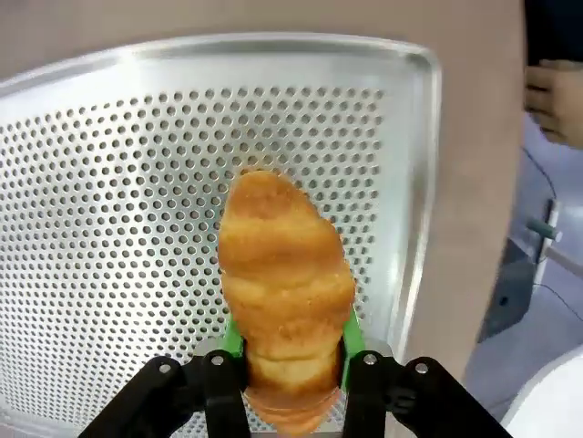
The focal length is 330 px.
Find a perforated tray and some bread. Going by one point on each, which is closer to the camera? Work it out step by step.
Perforated tray: pixel (126, 141), depth ~ 15.6 cm
Bread: pixel (288, 283), depth ~ 10.3 cm
Comparison: 10.3 < 15.6
Closer to the camera: bread
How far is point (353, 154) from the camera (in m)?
0.175
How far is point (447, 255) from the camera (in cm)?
20.8
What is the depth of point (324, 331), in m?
0.105
